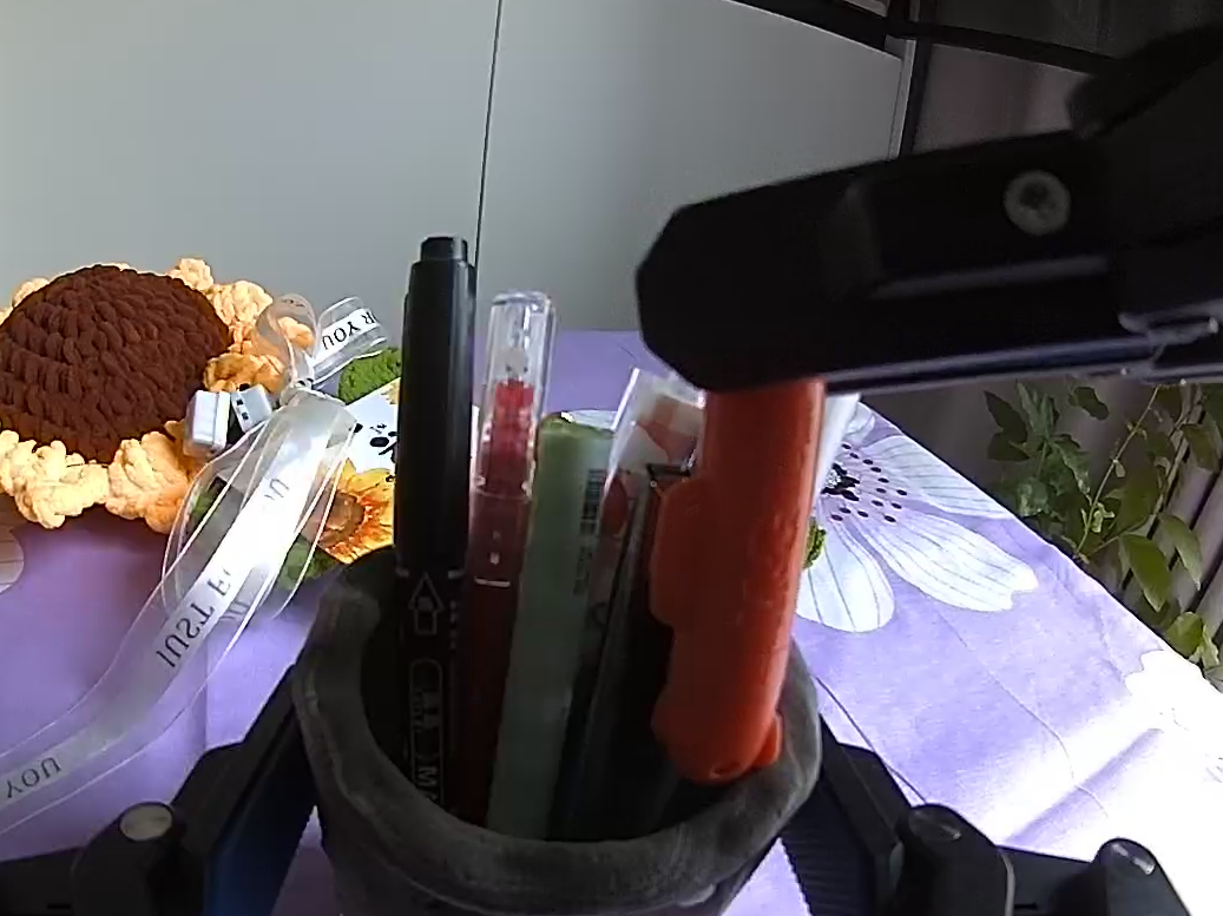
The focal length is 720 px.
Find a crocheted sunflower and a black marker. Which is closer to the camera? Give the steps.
Crocheted sunflower: at (60, 396), depth ~ 23.5 cm
Black marker: at (440, 300), depth ~ 9.7 cm
Depths: 9.7 < 23.5
Answer: black marker
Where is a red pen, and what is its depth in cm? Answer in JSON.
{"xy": [519, 316], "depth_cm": 10.7}
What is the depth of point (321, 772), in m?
0.07
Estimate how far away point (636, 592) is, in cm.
8.6
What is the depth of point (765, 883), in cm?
16.0
